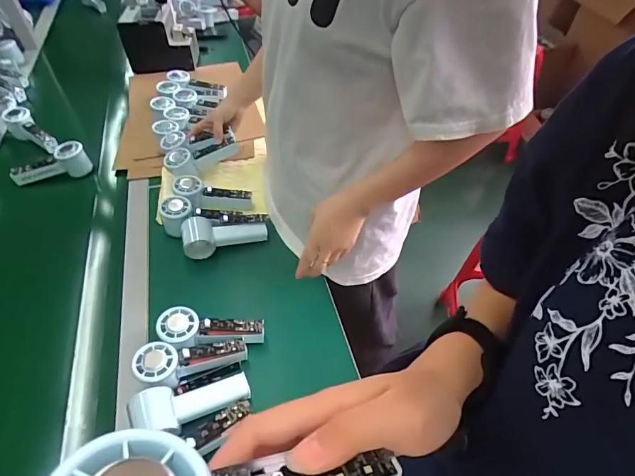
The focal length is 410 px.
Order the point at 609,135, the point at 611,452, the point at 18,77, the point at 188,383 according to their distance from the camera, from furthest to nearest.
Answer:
the point at 18,77
the point at 188,383
the point at 609,135
the point at 611,452

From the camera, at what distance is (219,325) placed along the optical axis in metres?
0.593

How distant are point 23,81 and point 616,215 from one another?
1321mm

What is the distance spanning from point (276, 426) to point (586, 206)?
20.0 cm

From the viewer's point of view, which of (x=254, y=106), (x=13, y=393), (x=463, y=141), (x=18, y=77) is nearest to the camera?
(x=463, y=141)

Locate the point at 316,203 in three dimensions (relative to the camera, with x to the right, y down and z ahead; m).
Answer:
(-0.002, -0.054, 0.648)

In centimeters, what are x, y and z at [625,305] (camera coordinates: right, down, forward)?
(14.3, 3.1, 19.2)

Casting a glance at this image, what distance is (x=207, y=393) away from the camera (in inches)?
21.20

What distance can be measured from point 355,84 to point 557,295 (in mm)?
383

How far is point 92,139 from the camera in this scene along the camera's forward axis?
1.413 m

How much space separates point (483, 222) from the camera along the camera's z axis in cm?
205.1

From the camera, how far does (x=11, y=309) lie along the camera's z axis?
0.783 m

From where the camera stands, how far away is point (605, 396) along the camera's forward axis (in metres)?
0.199

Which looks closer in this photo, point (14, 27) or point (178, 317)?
point (178, 317)

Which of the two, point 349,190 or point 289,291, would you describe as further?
point 289,291

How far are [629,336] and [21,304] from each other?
0.949 metres

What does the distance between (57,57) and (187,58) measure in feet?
1.501

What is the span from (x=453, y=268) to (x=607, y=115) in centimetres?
196.5

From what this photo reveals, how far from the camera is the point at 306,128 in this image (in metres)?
0.605

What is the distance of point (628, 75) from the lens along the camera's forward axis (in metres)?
0.215

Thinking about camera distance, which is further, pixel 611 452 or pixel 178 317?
pixel 178 317

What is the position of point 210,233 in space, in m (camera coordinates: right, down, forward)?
(-0.185, -0.008, 0.713)

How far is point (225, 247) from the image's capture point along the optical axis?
72.6 centimetres
